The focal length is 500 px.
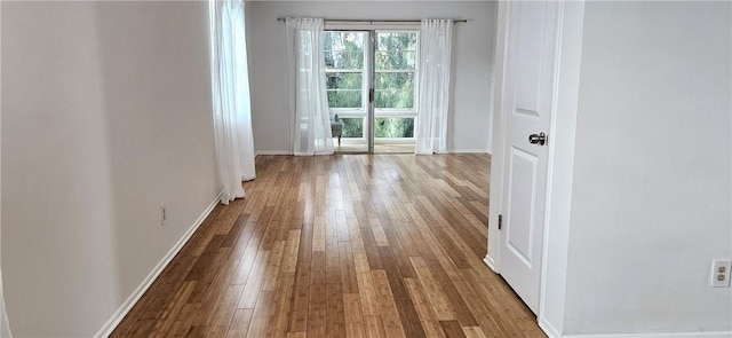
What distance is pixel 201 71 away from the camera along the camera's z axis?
4137 millimetres

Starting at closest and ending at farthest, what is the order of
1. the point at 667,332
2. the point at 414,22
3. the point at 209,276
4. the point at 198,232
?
1. the point at 667,332
2. the point at 209,276
3. the point at 198,232
4. the point at 414,22

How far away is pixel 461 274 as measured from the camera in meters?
2.98

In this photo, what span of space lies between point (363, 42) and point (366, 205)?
370 cm

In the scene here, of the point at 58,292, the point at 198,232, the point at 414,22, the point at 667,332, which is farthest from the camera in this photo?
the point at 414,22

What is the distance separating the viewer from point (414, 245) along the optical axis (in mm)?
3494

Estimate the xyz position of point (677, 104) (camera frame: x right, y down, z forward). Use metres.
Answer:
(1.25, -0.26, 2.03)

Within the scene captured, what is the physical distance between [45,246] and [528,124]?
2.12m

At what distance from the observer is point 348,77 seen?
25.0 feet

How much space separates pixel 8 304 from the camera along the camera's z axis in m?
1.56

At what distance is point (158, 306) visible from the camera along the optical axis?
8.25ft

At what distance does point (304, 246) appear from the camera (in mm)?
3455

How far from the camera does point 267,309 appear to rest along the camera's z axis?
8.19ft

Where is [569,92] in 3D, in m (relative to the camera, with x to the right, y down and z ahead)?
(0.83, -0.31, 2.07)

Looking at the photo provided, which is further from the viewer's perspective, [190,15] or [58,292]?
[190,15]

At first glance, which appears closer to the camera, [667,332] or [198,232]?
[667,332]

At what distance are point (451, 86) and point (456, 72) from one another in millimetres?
224

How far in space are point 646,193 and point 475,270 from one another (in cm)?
119

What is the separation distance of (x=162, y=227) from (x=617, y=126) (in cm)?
251

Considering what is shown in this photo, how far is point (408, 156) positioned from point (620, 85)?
5.59m

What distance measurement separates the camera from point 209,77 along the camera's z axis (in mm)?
4418

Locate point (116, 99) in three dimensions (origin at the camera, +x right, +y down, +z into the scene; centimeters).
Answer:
(-118, -33, 237)

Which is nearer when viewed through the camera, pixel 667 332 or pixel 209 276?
pixel 667 332
